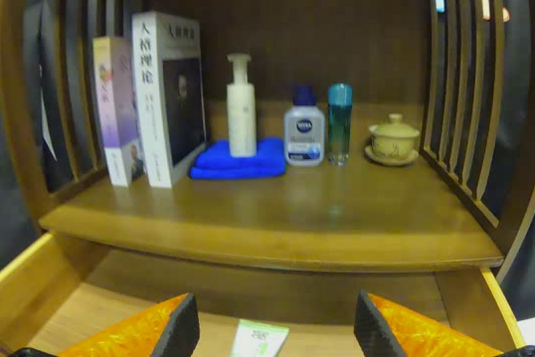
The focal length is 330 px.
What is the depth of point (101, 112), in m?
0.382
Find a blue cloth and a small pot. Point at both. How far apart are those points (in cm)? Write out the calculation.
Blue cloth: at (218, 166), depth ≈ 44.7 cm
Small pot: at (395, 136), depth ≈ 45.6 cm
Difference in the image plane ≈ 26.0 cm
Depth difference = 45.6 - 44.7 = 0.9 cm
Total distance = sqrt(difference in the image plane^2 + depth difference^2) = sqrt(26.0^2 + 0.9^2) = 26.0 cm
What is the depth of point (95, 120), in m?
0.423
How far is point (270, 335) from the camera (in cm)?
31.3
